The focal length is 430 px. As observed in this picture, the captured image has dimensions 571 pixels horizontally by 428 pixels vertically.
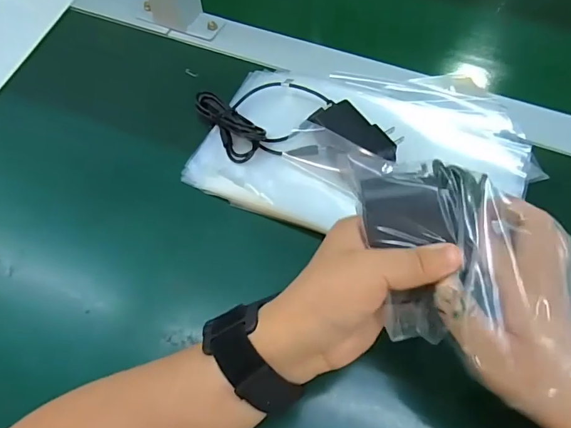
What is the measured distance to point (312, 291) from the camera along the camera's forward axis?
22.8 centimetres

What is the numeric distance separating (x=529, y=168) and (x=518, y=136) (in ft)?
0.122

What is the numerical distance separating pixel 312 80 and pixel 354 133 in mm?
95

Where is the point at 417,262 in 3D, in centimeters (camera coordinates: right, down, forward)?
(6.8, 2.5, 21.9)

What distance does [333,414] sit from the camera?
1.016 ft

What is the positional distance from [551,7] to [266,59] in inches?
61.54

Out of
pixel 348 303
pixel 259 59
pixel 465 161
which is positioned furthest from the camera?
pixel 259 59

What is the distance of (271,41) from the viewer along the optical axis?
1.559 feet

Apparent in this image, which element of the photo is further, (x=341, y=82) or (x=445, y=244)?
(x=341, y=82)

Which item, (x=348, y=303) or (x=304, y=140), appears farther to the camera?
(x=304, y=140)

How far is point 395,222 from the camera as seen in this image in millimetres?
229

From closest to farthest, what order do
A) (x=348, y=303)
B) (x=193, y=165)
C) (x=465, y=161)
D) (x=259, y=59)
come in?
(x=348, y=303)
(x=465, y=161)
(x=193, y=165)
(x=259, y=59)

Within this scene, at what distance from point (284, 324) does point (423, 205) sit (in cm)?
9.8

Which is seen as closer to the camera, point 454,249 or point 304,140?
point 454,249

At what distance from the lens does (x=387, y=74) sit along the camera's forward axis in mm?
447

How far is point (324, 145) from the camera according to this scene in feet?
1.199

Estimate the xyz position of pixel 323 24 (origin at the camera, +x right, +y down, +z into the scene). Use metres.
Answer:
(0.078, -0.391, 0.865)

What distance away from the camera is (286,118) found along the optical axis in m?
0.400

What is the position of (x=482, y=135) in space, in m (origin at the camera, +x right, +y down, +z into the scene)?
(0.175, -0.070, 0.371)

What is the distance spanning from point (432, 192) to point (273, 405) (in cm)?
18.9

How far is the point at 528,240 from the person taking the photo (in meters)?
0.236

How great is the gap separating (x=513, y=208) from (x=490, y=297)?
0.060 m

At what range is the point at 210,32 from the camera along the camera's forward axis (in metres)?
0.481
